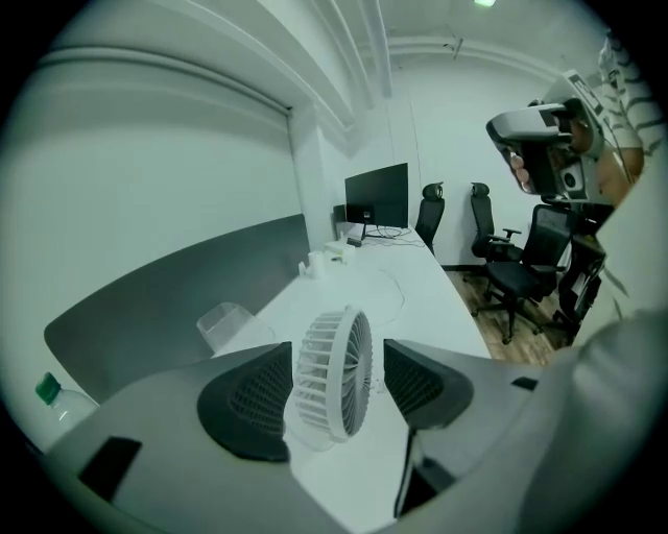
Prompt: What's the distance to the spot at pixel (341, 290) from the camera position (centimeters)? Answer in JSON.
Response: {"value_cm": 52.2}

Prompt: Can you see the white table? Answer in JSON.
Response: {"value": true}

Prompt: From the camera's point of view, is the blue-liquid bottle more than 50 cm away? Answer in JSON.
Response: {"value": null}

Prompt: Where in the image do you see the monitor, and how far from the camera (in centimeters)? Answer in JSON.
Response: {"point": [378, 196], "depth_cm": 94.8}

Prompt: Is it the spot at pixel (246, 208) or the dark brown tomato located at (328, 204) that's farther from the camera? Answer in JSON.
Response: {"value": null}

